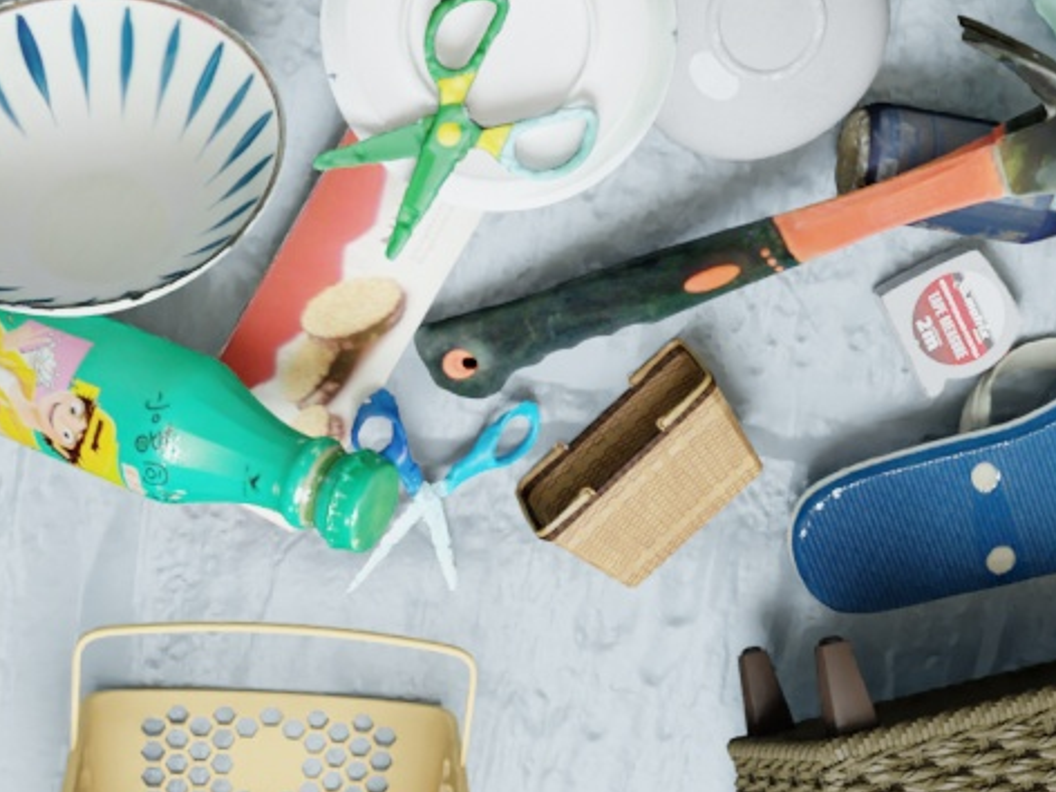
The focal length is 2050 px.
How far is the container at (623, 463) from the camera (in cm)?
99.4
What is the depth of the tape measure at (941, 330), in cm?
101.6
